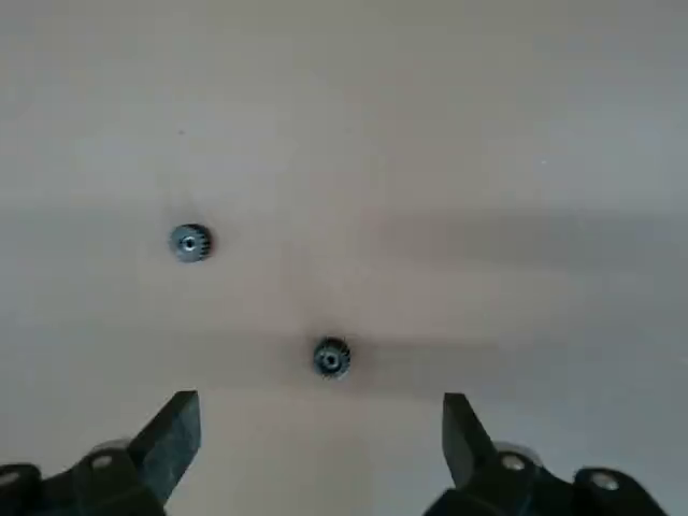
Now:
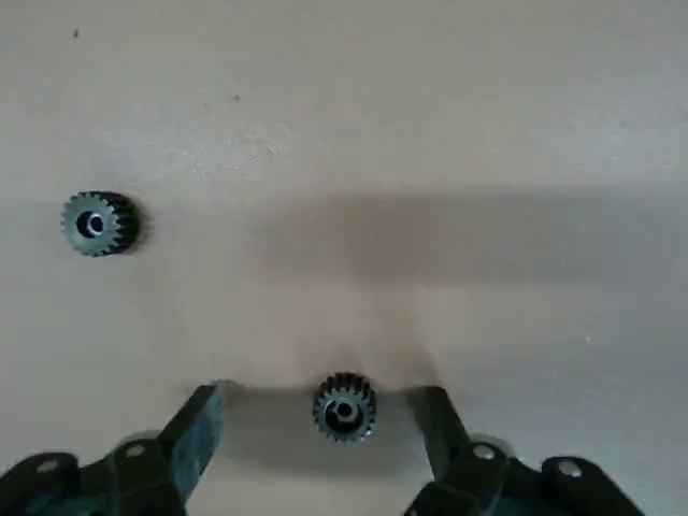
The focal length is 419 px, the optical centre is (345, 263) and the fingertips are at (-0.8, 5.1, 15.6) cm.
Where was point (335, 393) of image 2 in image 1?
[325, 350]
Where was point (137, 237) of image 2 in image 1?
[211, 250]
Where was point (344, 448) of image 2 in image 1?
[329, 383]
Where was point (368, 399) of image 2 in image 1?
[345, 352]
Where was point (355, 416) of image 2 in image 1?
[337, 364]
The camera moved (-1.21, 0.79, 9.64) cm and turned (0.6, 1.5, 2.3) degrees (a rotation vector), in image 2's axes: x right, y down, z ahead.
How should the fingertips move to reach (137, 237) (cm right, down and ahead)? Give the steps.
Same point in image 1: (211, 250)
Lens distortion: small
Corrected for the turn = (211, 250) rotated by (-0.6, -1.5, -2.3) degrees = (199, 260)
Shift in x = 199 - 137 = 62 px
Pixels from centre = 199 - 345 = -146 px
Depth = (focal length * move right - pixels from centre * move ahead) / shift = (419 * (-1.21) - (-146) * 9.64) / 62 = (-506.99 - (-1407.44)) / 62 = 900.45 / 62 = 14.5 cm
Right of the camera = (x - centre x) * depth / focal length = (137 - 345) * 14.5 / 419 = -7.2 cm
Down from the camera = (y - centre y) * depth / focal length = (237 - 263) * 14.5 / 419 = -0.9 cm
Offset = (right, down, depth) - fingertips = (-7.2, -0.9, 14.5) - (-0.8, 5.1, 15.6) = (-6.4, -6.0, -1.1) cm
Between the fingers? no
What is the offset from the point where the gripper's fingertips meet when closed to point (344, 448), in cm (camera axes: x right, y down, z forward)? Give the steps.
Same point in image 1: (329, 383)
Lens distortion: small
Corrected for the turn = (329, 383) rotated by (-0.6, -1.5, -2.3) degrees = (323, 389)
Shift in y = 389 - 448 = -59 px
Pixels from centre = 389 - 263 = 126 px
Depth = (focal length * move down - pixels from centre * move ahead) / shift = (419 * 0.79 - 126 * 9.64) / (-59) = (331.01 - 1214.64) / (-59) = -883.63 / (-59) = 15.0 cm
Right of the camera = (x - centre x) * depth / focal length = (344 - 345) * 15.0 / 419 = 0.0 cm
Down from the camera = (y - centre y) * depth / focal length = (448 - 263) * 15.0 / 419 = 6.6 cm
Offset = (right, down, depth) - fingertips = (0.0, 6.6, 15.0) - (-0.8, 5.1, 15.6) = (0.8, 1.5, -0.6) cm
Between the fingers? maybe
